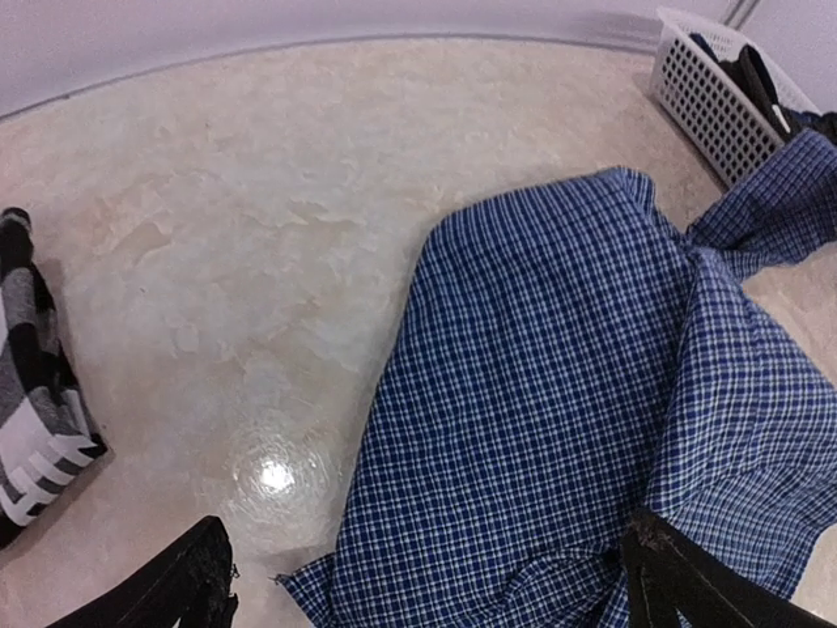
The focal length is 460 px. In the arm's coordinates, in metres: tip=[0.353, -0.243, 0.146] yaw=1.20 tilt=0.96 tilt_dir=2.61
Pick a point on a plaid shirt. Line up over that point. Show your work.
Plaid shirt: at (33, 394)
Spot straight below the gripper: (371, 541)
Offset right in the image ≈ -0.164 m
Offset up in the image ≈ 0.044 m
Image right, in the arm's axes = (cos(yaw), sin(yaw)) = (cos(1.20), sin(1.20)) = (0.362, 0.932)
Image up, in the arm's axes = (-sin(yaw), cos(yaw)) = (-0.932, 0.362)
Move = offset right · image right + offset up · image up = -0.164 · (0.362, 0.932) + 0.044 · (-0.932, 0.362) = (-0.100, -0.137) m
Target = tip + move = (0.353, -0.243) + (-0.100, -0.137) = (0.253, -0.380) m
Length of the move = √((-0.100)² + (-0.137)²) = 0.170 m
Lined up before the move (within 0.02 m)? 0.170 ≥ 0.02, so no
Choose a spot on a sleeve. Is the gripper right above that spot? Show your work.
Sleeve: at (778, 183)
Spot straight below the gripper: (371, 541)
Offset right in the image ≈ 0.312 m
Offset up in the image ≈ 0.226 m
Image right, in the arm's axes = (cos(yaw), sin(yaw)) = (cos(1.20), sin(1.20)) = (0.362, 0.932)
Image up, in the arm's axes = (-sin(yaw), cos(yaw)) = (-0.932, 0.362)
Move = offset right · image right + offset up · image up = 0.312 · (0.362, 0.932) + 0.226 · (-0.932, 0.362) = (-0.098, 0.373) m
Target = tip + move = (0.353, -0.243) + (-0.098, 0.373) = (0.255, 0.130) m
Length of the move = √((-0.098)² + 0.373²) = 0.386 m
Lined up (within 0.02 m)? 0.386 ≥ 0.02, so no
